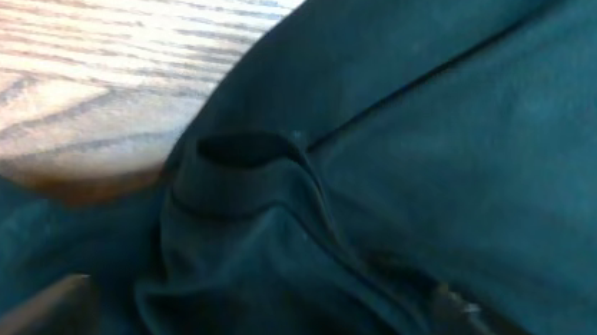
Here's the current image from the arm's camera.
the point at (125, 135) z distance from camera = 169 millimetres.
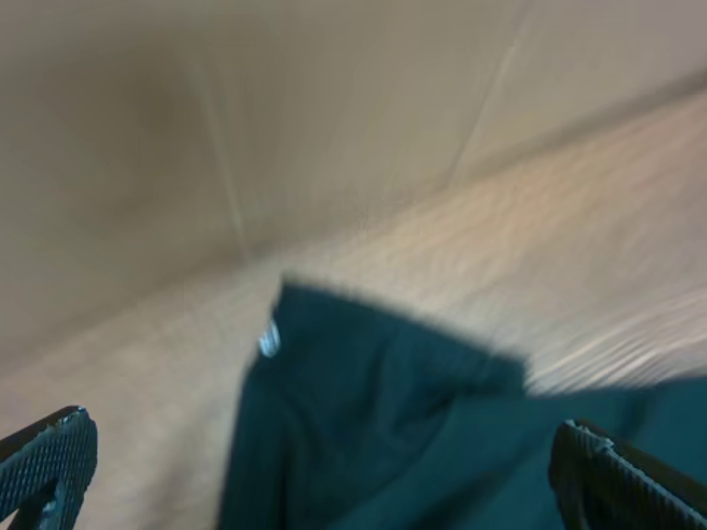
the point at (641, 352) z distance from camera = 294 millimetres.
